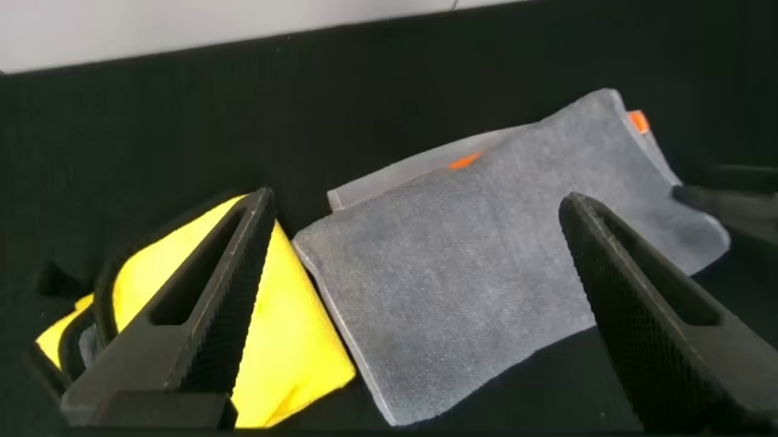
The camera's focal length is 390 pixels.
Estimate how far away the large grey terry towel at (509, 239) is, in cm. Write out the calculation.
Physical size ≈ 16.2 cm
Endpoints: (471, 165), (561, 338)
Apparent size = √((561 - 471)² + (338 - 165)²) = 195 px
Distance from the camera = focal length · physical size / apparent size = 390 · 16.2 / 195 = 32.4 cm
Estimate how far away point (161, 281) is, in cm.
24.9
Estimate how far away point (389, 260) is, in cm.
31.0
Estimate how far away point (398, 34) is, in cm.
38.1
